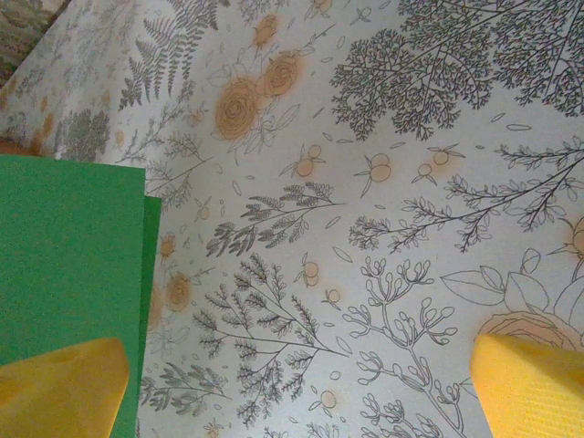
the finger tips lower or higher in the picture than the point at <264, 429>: higher
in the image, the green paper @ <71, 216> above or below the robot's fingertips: above
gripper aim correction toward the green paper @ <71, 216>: 0.106 m left / 0.002 m up
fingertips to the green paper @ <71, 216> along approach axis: 0.083 m
